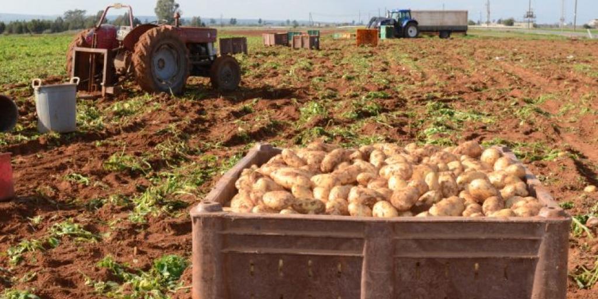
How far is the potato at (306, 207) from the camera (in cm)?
327.1
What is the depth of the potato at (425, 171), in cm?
367.2
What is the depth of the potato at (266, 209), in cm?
323.7
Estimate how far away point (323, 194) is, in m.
3.527
